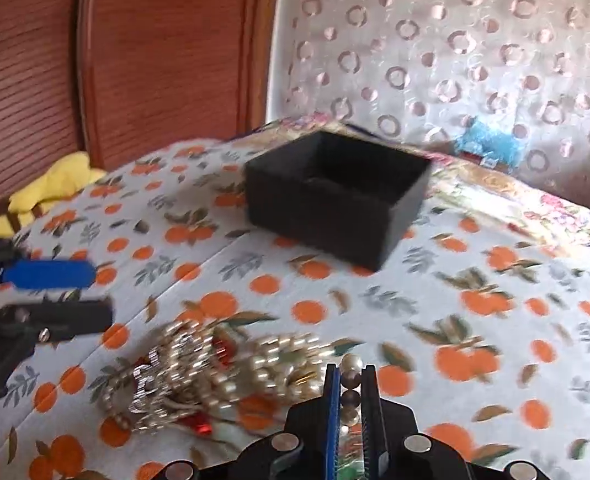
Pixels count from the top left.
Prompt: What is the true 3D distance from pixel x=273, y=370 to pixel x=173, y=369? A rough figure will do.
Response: I get 2 inches.

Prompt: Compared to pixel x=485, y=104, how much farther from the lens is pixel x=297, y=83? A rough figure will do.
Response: Depth difference is 20 inches.

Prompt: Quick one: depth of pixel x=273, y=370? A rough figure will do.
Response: Estimated at 7 inches.

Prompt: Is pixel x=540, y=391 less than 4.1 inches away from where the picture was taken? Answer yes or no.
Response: No

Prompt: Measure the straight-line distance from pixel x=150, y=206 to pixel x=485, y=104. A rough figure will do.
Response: Roughly 78 inches in a straight line.

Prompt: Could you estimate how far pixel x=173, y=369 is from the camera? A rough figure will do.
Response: About 6 inches.

